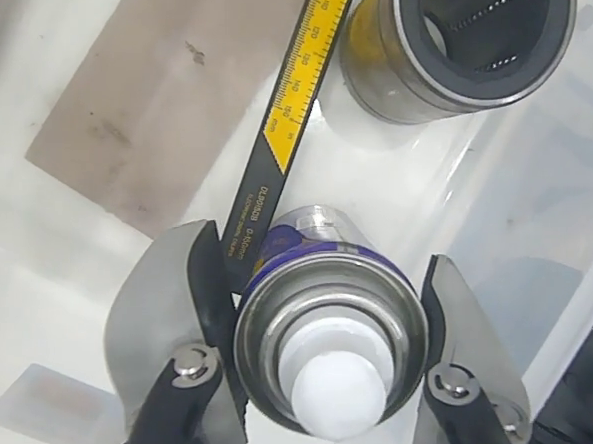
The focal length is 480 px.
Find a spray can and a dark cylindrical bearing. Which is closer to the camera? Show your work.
Spray can: at (331, 325), depth ≈ 10.4 cm
Dark cylindrical bearing: at (465, 21), depth ≈ 16.4 cm
Comparison: 10.4 < 16.4
Answer: spray can
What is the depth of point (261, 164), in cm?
18.2
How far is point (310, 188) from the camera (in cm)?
19.2
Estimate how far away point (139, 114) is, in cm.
17.7
